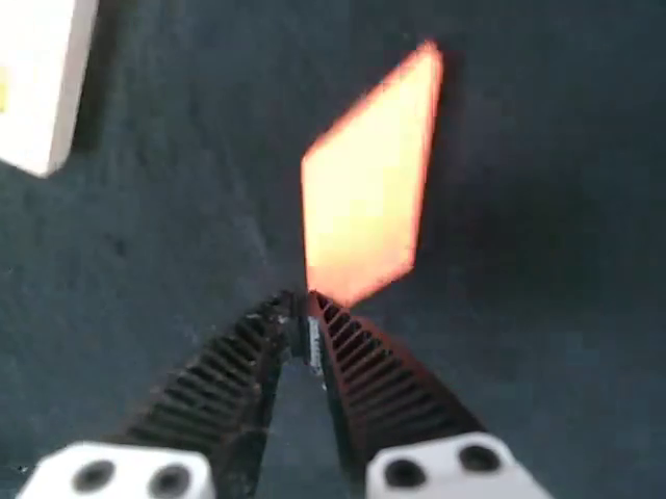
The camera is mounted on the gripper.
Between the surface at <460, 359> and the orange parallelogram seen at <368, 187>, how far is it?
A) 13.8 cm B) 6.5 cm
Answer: B) 6.5 cm
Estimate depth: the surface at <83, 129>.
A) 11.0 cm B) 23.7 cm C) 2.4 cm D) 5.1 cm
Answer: A) 11.0 cm
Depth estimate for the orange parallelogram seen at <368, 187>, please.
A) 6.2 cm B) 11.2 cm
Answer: B) 11.2 cm
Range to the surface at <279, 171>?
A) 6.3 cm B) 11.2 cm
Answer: B) 11.2 cm
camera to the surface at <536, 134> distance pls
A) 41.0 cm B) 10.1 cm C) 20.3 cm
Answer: B) 10.1 cm
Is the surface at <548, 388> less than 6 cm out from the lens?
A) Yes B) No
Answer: B) No
